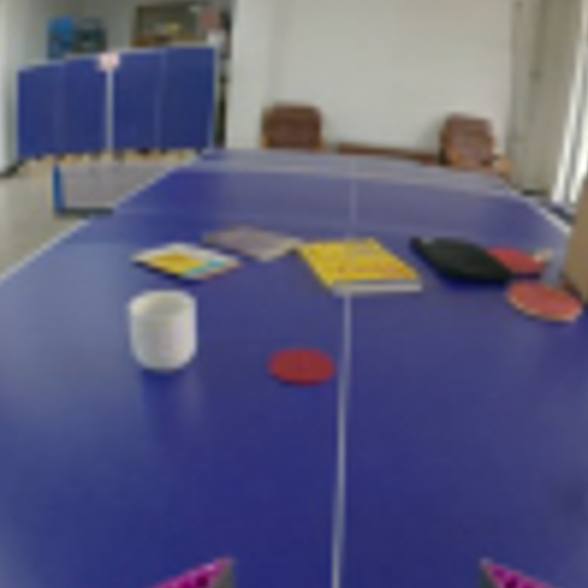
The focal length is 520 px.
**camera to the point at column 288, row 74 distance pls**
Depth: 242.6 inches.

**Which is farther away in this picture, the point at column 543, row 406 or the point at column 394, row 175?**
The point at column 394, row 175 lies farther out.

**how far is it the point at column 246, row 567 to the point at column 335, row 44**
Just about 255.9 inches.

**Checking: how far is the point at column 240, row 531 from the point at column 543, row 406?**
It's about 17.6 inches.

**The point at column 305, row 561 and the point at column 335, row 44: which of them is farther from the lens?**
The point at column 335, row 44 lies farther out.

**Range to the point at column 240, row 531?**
That's 17.4 inches.

